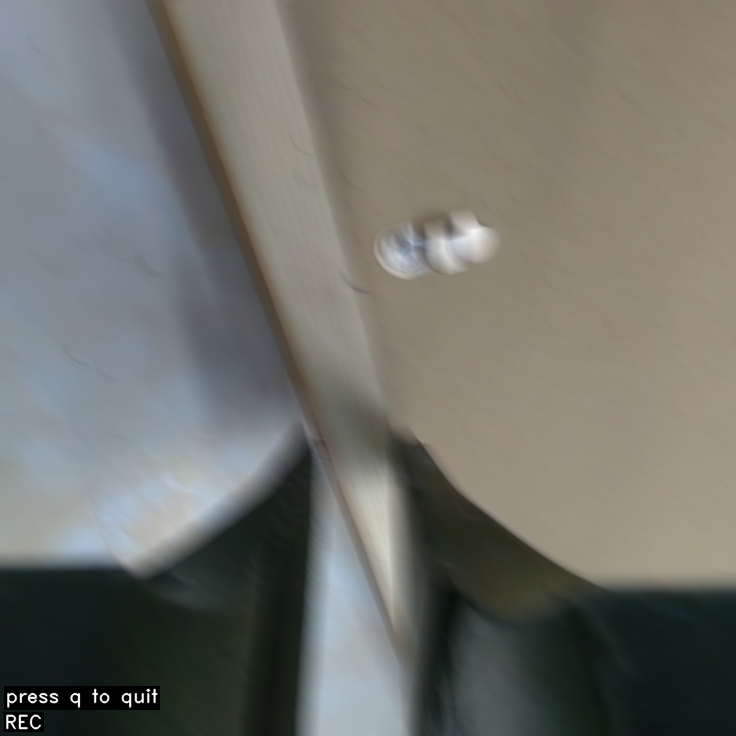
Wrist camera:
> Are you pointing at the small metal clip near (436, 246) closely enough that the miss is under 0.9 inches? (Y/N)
N
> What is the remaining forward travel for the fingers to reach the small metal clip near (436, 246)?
The forward distance from the fingertips along the gripper's pointing direction to the small metal clip near (436, 246) is 1.2 inches.
